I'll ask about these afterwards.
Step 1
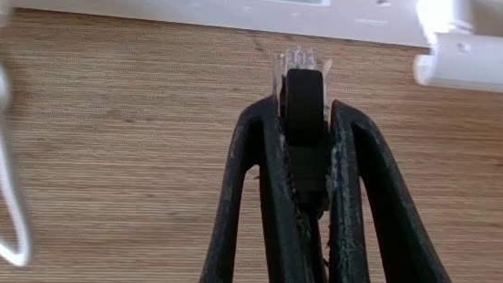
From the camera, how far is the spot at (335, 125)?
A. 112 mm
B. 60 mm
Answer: A.
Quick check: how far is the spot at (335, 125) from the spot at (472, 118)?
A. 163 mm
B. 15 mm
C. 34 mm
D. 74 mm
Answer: D.
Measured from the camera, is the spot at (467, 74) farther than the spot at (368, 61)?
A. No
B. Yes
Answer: A.
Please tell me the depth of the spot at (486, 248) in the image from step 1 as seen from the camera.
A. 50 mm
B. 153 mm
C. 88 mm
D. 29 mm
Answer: B.
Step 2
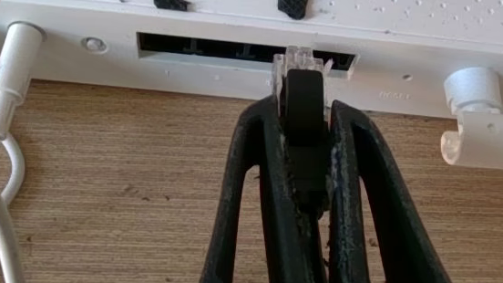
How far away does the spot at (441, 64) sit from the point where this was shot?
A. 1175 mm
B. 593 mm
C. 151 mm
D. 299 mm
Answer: C.
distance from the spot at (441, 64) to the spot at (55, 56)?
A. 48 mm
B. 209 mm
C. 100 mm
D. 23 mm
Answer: C.
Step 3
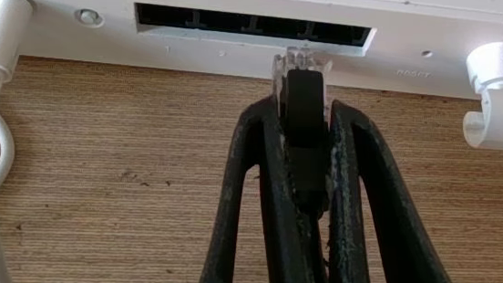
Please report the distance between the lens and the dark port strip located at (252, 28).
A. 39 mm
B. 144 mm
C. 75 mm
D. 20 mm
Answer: B.
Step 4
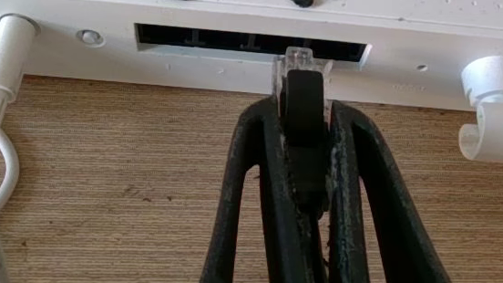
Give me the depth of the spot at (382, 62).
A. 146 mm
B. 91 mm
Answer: A.
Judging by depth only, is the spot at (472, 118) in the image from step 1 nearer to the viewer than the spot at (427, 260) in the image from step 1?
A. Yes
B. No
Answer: B.
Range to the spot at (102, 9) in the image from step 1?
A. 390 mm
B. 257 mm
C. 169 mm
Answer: C.
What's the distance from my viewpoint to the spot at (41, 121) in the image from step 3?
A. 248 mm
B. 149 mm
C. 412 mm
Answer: B.
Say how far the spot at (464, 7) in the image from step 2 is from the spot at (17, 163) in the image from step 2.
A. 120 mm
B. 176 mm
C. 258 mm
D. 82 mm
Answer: A.
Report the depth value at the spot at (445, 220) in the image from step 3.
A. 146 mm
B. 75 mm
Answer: A.
